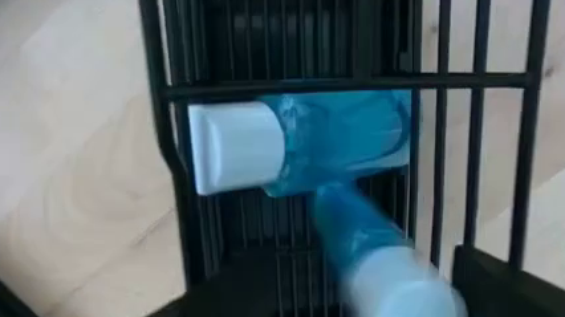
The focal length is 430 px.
Prompt: What's the distance to the surface at x=549, y=297 from the camera position?
A. 14.7cm B. 6.9cm C. 3.3cm D. 31.1cm
Response: B.

Prompt: What's the camera depth reading for the surface at x=94, y=129?
A. 29.1cm B. 19.0cm
Response: B.

Prompt: Along the viewing direction, how far away is the surface at x=563, y=190?
A. 26.7cm B. 41.1cm C. 63.3cm D. 17.3cm
Response: D.

Prompt: How far does the surface at x=94, y=244 sit from the surface at x=540, y=189?
A. 56.0cm B. 28.2cm C. 39.8cm D. 20.1cm
Response: D.

